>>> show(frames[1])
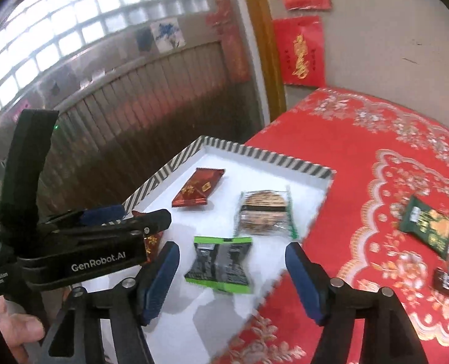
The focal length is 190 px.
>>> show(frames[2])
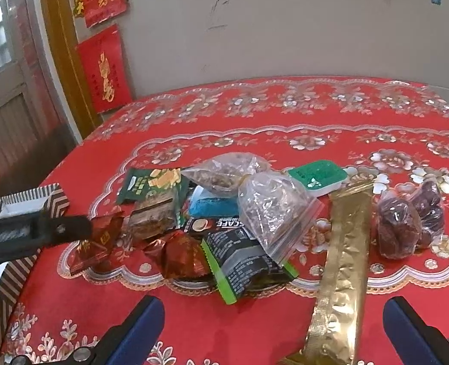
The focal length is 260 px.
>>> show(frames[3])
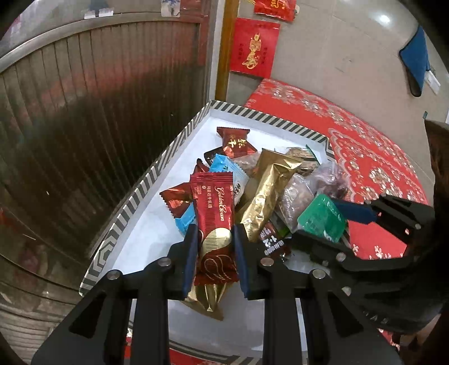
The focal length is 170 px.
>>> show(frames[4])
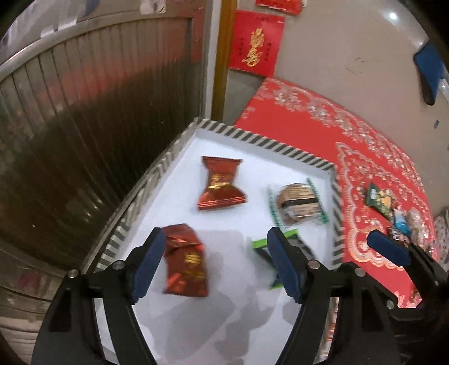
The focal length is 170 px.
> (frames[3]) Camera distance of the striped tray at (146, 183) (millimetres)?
162
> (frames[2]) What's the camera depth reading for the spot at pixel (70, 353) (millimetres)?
167
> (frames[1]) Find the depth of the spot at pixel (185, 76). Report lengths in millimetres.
429
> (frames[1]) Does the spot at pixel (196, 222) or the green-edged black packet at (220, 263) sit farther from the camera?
spot at pixel (196, 222)
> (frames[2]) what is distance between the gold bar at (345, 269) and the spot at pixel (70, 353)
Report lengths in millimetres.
237
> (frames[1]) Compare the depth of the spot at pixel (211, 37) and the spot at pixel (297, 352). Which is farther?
spot at pixel (211, 37)
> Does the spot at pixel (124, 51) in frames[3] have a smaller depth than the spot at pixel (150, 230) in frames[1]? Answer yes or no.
No.
